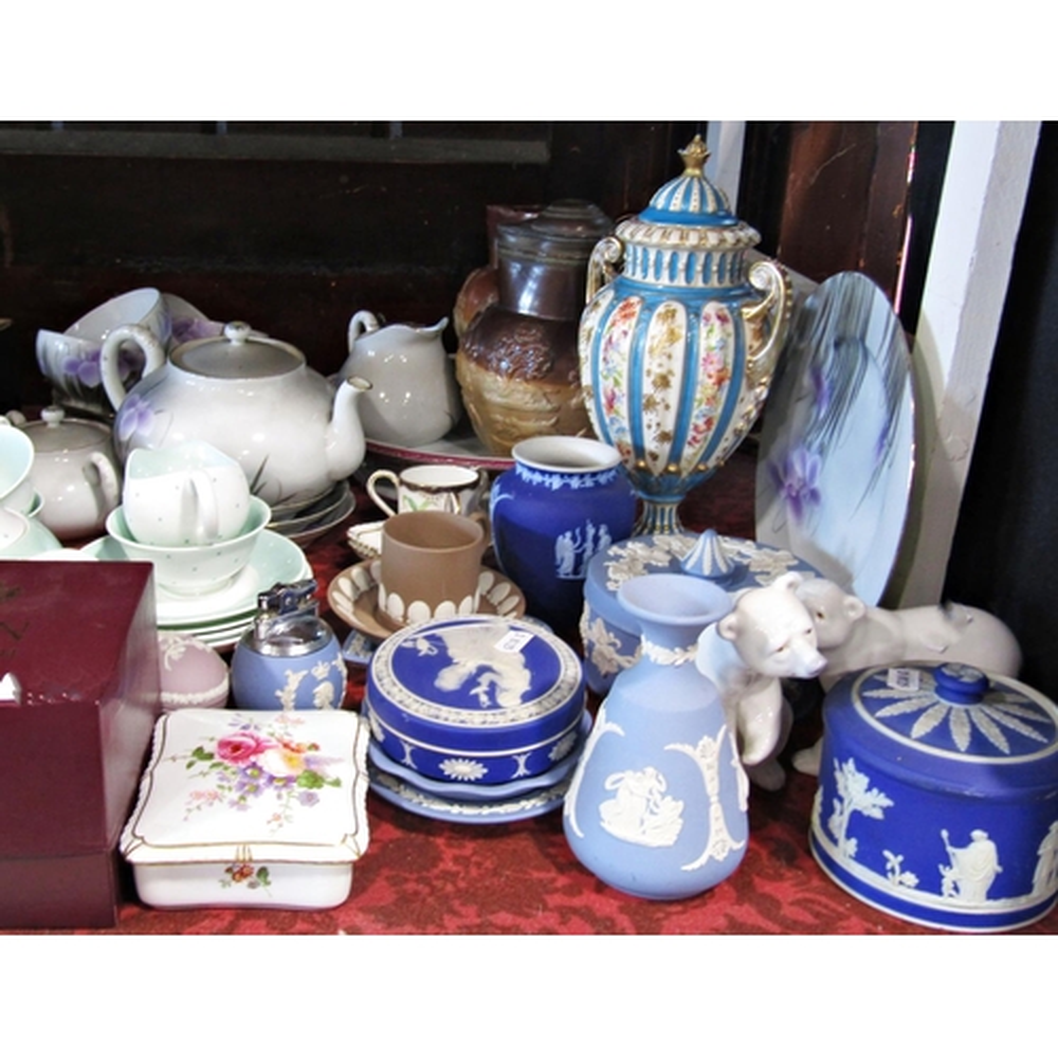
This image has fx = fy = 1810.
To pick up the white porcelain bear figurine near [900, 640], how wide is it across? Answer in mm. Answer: 114 mm
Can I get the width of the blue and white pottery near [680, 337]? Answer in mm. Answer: 131 mm
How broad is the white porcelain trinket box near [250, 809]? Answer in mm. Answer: 110 mm
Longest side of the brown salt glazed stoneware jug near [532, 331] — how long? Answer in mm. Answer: 194 mm
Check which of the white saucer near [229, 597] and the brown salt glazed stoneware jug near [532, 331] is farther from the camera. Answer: the brown salt glazed stoneware jug
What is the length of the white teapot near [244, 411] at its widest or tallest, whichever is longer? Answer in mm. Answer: 191 mm
